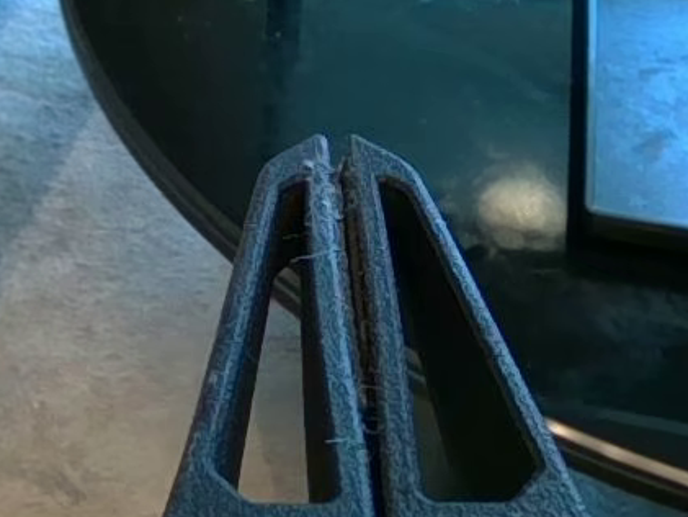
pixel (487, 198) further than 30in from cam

No.

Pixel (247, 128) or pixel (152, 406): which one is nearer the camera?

pixel (247, 128)

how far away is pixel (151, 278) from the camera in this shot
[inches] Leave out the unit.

41.2

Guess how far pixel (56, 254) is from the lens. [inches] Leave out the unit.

41.7

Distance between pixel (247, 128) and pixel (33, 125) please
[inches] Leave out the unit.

27.9

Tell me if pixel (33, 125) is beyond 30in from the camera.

Yes.

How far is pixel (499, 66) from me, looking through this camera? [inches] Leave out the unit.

23.2

